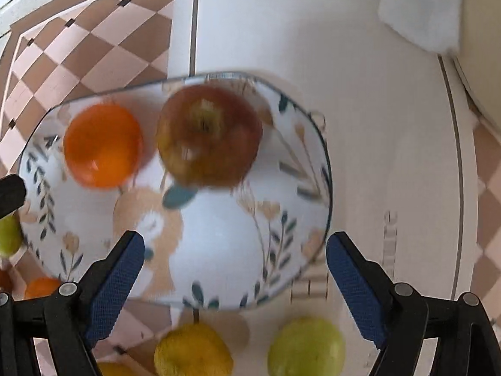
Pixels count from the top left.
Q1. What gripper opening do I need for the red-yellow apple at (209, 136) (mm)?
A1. 59

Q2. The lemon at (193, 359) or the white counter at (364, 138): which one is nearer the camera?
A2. lemon

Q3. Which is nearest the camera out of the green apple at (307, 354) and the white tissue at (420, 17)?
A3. green apple

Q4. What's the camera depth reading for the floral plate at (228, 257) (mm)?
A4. 178

